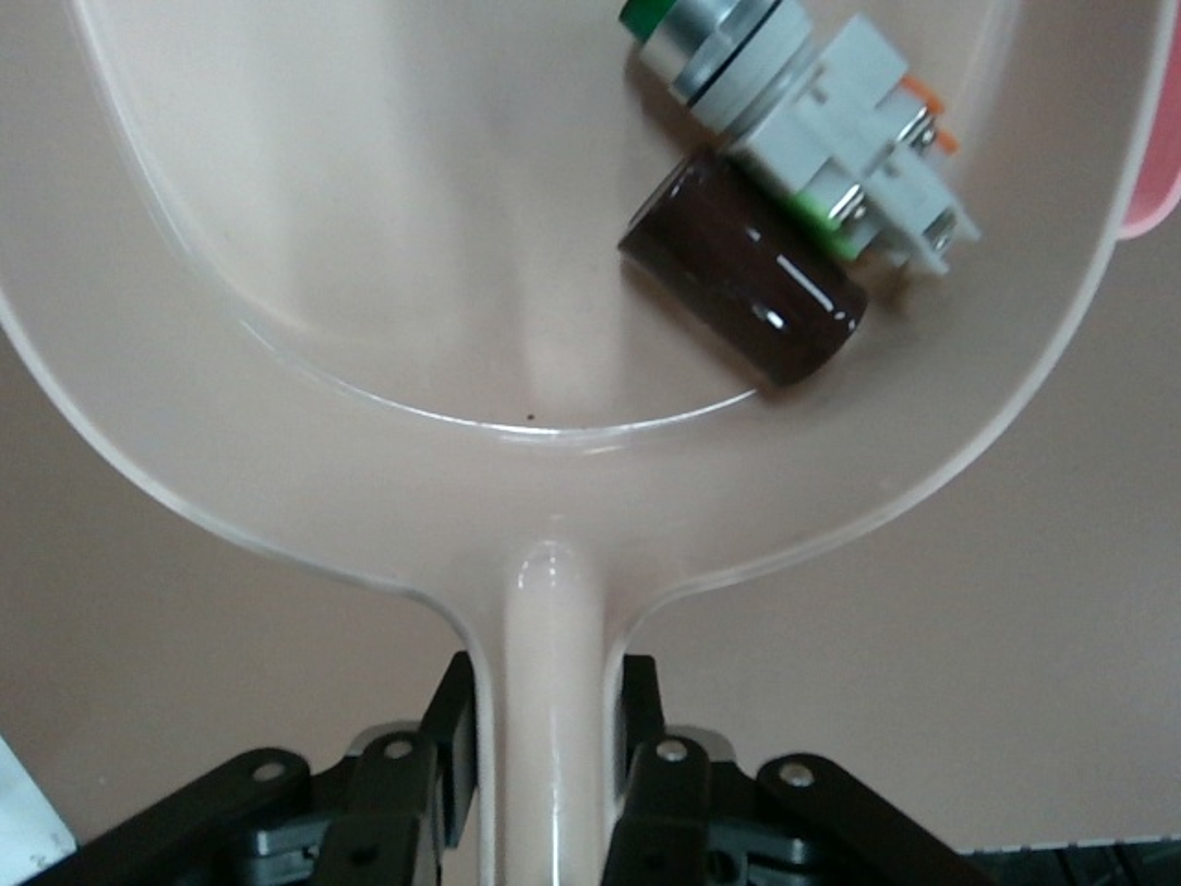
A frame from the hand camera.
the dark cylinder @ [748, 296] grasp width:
31 millimetres
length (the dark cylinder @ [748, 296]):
59 millimetres
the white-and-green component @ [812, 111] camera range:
162 millimetres
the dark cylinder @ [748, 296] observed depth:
173 millimetres
